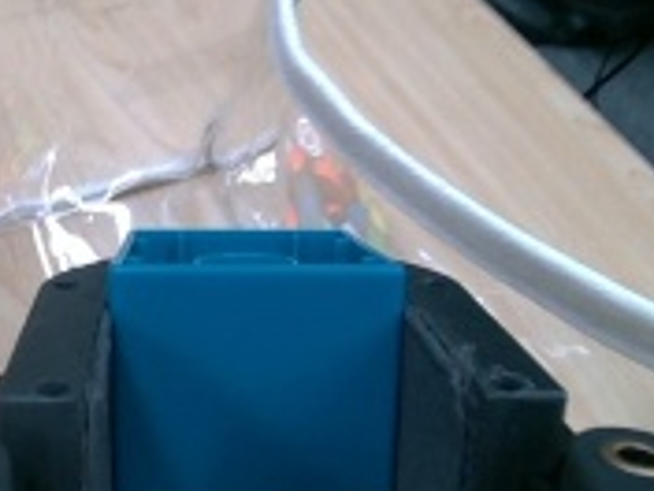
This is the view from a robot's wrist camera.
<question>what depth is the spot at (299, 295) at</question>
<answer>About 8.6 cm</answer>
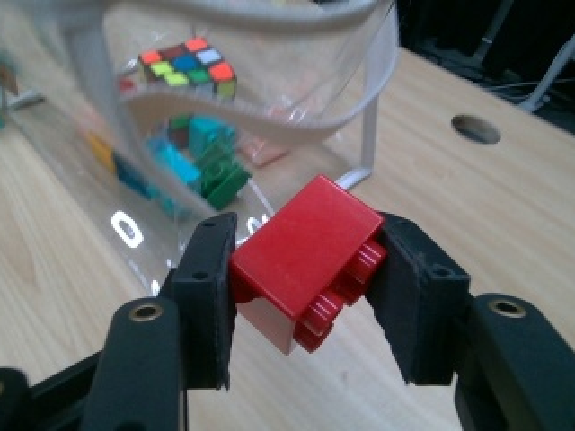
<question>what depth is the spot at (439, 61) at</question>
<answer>About 193.4 cm</answer>
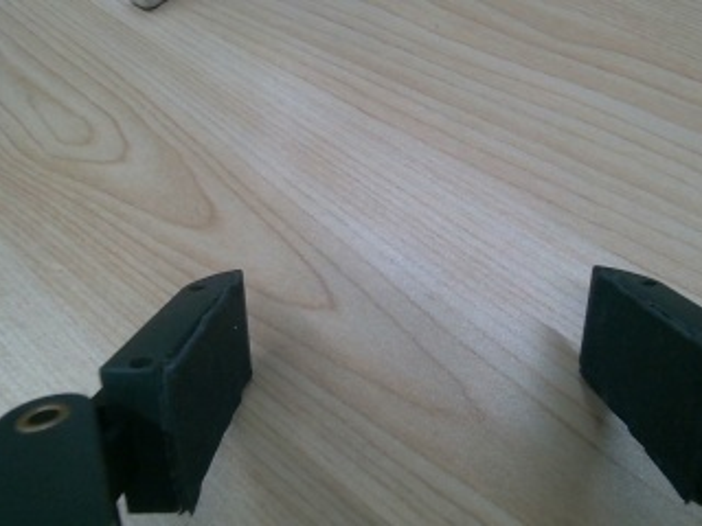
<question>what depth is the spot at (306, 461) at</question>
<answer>About 9.9 cm</answer>
